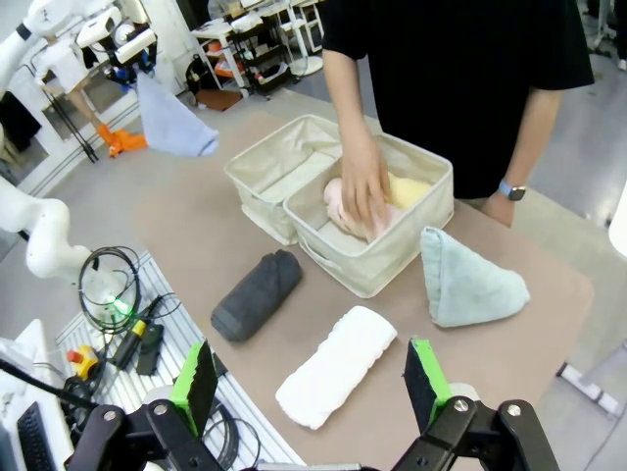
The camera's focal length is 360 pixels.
Prompt: With the wrist camera held in place, toward which side should the pale teal towel at (471, 289) be moved to centre it horizontally in the image?
Response: left

Prompt: Which way, up or down in the image, would the white towel at (320, 385) have to slide to end up at the dark grey towel at (265, 288)?
Response: up

Prompt: left or right: which way does the pale teal towel at (471, 289) go to reach the white towel at (320, 385)?
Response: left

Prompt: Is the dark grey towel at (265, 288) wider than 3 cm across?
Response: yes

Prompt: Horizontally, relative to the dark grey towel at (265, 288), is the pale teal towel at (471, 289) left or right in the picture?
Response: right

